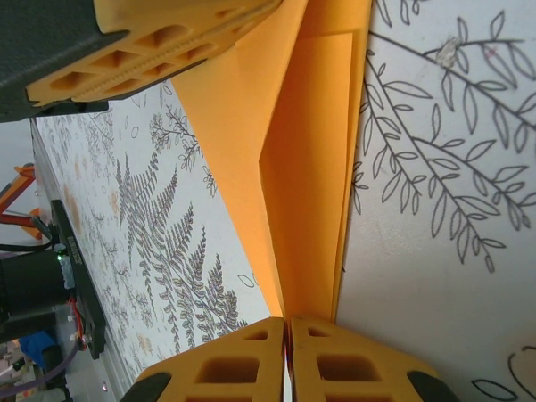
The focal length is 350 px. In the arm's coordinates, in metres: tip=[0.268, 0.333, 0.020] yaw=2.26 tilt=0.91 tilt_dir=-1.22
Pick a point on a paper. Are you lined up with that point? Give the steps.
Paper: at (308, 170)
Where the gripper would land if lowered vertically: (306, 325)
Offset right in the image ~ 0.005 m
Offset up in the image ~ 0.044 m
Image right, in the arm's axes = (cos(yaw), sin(yaw)) = (cos(2.26), sin(2.26)) = (-0.636, 0.772)
Image up, in the arm's axes = (-sin(yaw), cos(yaw)) = (-0.772, -0.636)
Move = offset right * image right + offset up * image up = 0.005 * (-0.636, 0.772) + 0.044 * (-0.772, -0.636) = (-0.037, -0.024) m
New position = tip + move = (0.268, 0.333) + (-0.037, -0.024) = (0.231, 0.309) m
Distance to move = sqrt((-0.037)**2 + (-0.024)**2) = 0.044 m
Lined up (within 0.02 m)? 0.044 >= 0.02, so no
